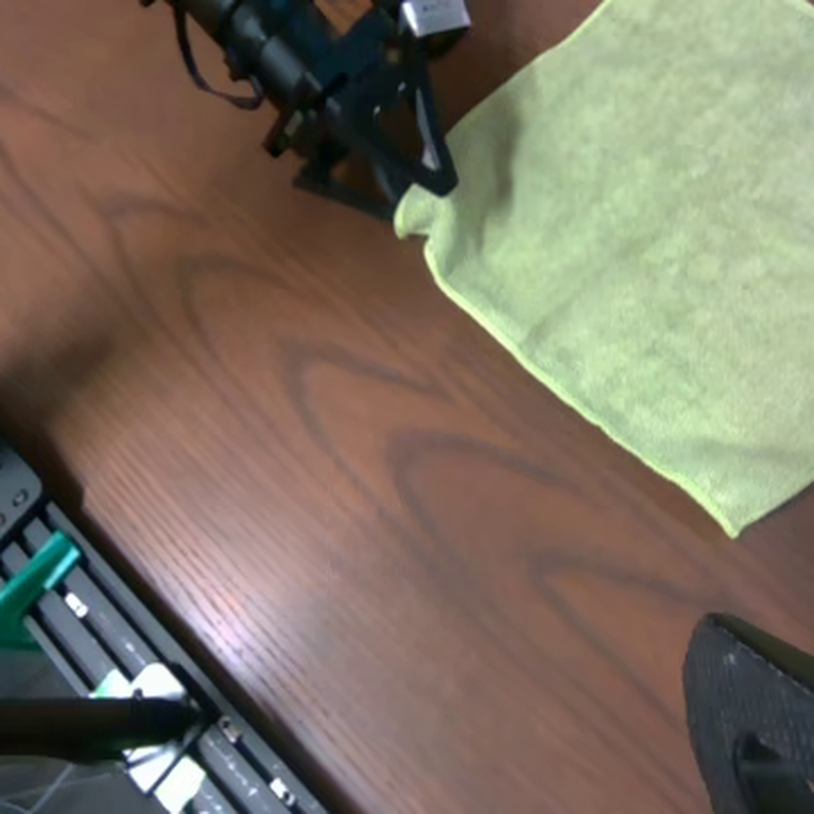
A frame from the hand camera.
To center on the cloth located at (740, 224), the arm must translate right.
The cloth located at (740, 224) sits 43 cm from the camera.
